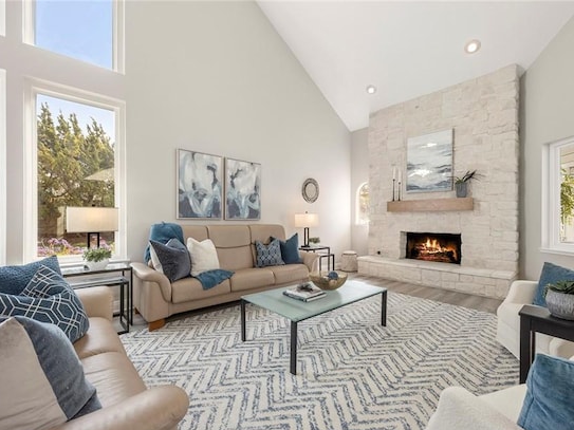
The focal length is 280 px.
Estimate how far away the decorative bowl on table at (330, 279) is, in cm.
261.9
